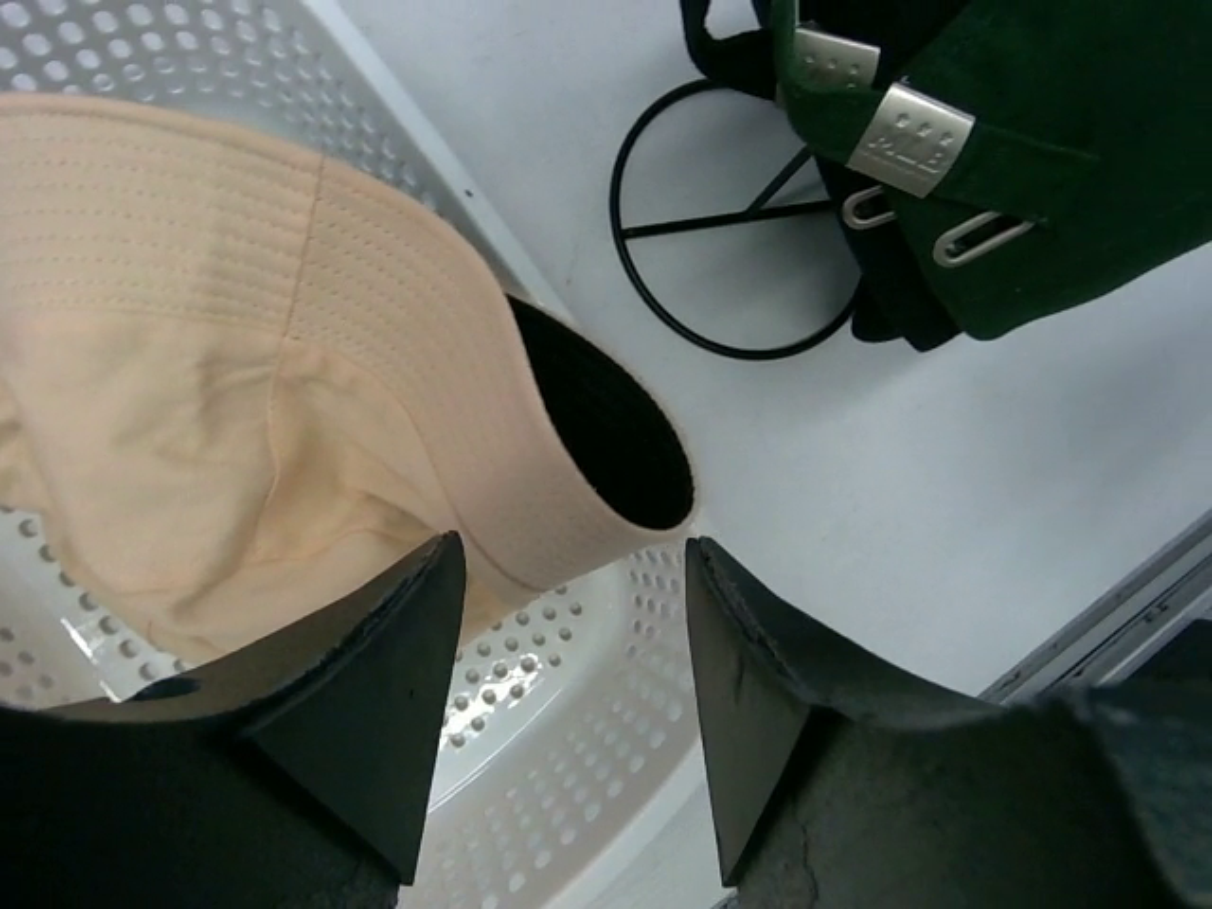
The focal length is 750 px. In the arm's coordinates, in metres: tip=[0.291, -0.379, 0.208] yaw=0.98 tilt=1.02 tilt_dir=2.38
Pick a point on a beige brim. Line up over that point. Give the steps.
Beige brim: pixel (249, 362)
Going straight down, the gripper lands at: (524, 546)
Offset right in the picture ≈ -0.081 m
Offset up in the picture ≈ 0.055 m
Picture right, in the arm's axes = (cos(yaw), sin(yaw)) = (cos(0.98), sin(0.98)) = (0.557, 0.830)
Picture up, in the arm's axes = (-sin(yaw), cos(yaw)) = (-0.830, 0.557)
Move = offset right × picture right + offset up × picture up = -0.081 × (0.557, 0.830) + 0.055 × (-0.830, 0.557) = (-0.091, -0.037) m
Goal = tip + move = (0.291, -0.379) + (-0.091, -0.037) = (0.200, -0.416) m
Length of the move = √((-0.091)² + (-0.037)²) = 0.098 m
Lined up already (within 0.02 m)? 0.098 ≥ 0.02, so no
